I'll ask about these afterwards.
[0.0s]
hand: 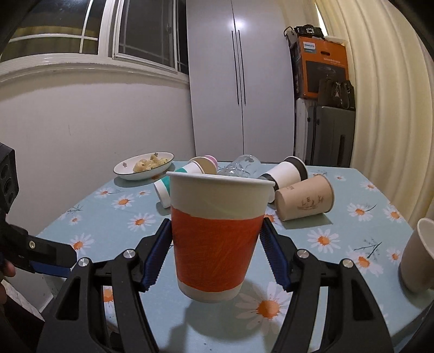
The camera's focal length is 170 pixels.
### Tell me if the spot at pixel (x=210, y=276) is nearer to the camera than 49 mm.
Nope

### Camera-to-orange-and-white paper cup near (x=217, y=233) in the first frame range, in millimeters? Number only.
89

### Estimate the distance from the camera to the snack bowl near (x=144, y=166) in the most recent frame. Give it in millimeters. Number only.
470

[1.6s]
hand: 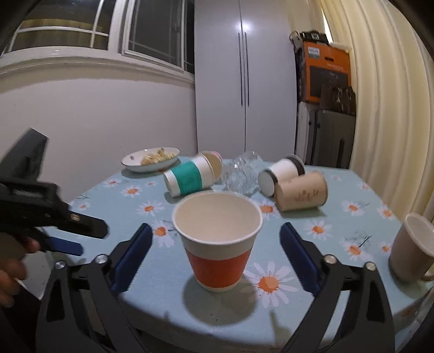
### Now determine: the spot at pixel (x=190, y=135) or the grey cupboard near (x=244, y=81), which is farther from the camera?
spot at pixel (x=190, y=135)

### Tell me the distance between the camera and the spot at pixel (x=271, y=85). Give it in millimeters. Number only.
1305

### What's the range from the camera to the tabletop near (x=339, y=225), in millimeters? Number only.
224

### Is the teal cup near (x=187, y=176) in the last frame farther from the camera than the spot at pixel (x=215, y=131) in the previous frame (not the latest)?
Nope

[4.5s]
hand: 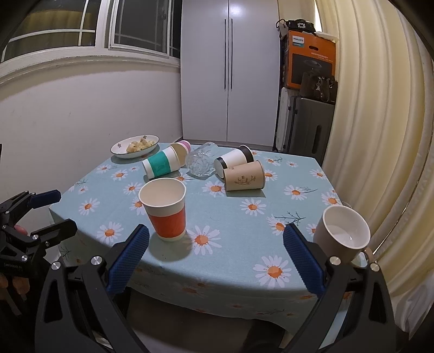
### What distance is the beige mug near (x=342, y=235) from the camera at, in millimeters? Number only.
233

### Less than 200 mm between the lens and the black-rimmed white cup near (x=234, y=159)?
Nope

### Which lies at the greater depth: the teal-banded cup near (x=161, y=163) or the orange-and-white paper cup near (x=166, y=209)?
teal-banded cup

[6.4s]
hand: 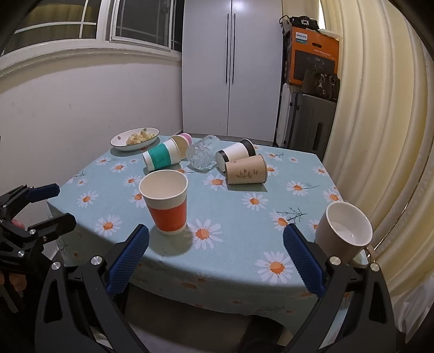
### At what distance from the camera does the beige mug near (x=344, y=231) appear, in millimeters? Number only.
234

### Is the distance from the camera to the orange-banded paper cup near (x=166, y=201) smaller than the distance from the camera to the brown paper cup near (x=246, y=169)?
Yep

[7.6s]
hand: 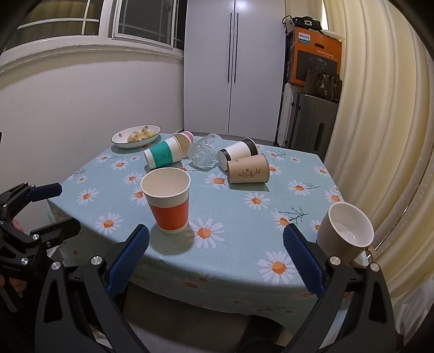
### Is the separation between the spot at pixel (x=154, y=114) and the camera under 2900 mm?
Yep

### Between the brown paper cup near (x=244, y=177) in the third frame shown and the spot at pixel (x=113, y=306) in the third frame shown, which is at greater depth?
brown paper cup near (x=244, y=177) in the third frame shown

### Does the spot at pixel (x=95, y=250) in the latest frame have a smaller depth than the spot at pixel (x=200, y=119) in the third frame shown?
Yep

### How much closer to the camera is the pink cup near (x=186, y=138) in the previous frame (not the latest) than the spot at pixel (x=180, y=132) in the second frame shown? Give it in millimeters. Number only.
941

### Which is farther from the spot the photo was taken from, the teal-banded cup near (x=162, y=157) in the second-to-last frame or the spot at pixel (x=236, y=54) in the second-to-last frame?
spot at pixel (x=236, y=54) in the second-to-last frame

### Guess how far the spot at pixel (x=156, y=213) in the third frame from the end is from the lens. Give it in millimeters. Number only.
220

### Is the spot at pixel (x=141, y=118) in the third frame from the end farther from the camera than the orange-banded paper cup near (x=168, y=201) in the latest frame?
Yep

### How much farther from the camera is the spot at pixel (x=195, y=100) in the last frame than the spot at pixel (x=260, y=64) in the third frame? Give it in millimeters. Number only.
339

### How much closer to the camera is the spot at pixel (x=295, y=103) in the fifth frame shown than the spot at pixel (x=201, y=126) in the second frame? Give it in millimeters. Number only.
564

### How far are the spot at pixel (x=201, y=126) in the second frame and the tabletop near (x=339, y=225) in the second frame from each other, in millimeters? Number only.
1599

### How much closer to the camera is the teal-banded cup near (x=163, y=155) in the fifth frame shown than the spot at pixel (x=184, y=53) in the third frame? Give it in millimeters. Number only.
911

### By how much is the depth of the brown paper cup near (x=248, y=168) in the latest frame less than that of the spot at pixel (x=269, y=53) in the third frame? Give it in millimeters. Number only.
815

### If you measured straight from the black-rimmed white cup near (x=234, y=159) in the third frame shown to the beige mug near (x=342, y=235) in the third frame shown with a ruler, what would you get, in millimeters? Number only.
310

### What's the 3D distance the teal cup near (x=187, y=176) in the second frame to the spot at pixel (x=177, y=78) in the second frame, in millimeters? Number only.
1269

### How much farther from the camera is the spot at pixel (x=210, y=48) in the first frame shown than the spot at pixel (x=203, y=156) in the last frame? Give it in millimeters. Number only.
820

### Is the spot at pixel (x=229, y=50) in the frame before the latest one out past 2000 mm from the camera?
Nope

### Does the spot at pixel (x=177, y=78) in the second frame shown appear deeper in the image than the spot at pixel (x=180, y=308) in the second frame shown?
Yep

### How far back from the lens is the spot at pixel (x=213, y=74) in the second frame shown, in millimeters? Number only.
1393

